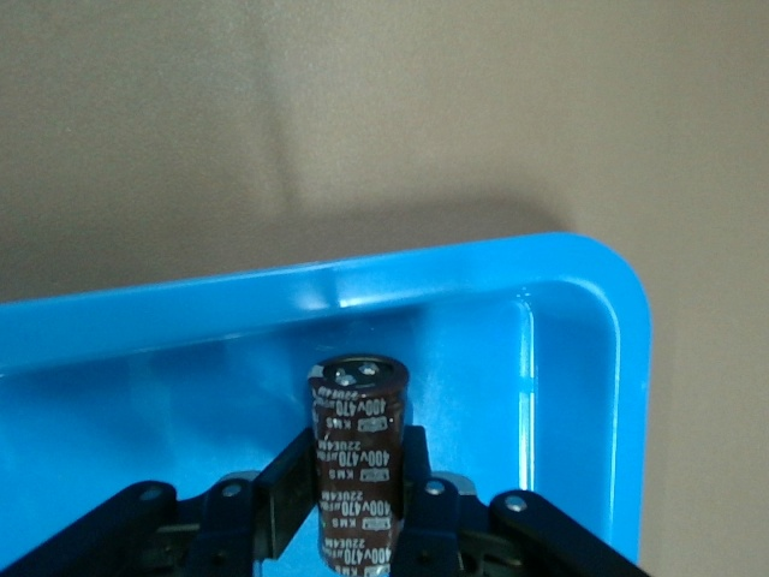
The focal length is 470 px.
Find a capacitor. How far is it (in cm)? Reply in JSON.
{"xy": [358, 390], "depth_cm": 12.6}
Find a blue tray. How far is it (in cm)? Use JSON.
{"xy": [174, 381], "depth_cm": 13.9}
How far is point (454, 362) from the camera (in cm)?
16.2
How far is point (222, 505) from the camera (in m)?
0.107
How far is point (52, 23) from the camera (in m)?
0.114
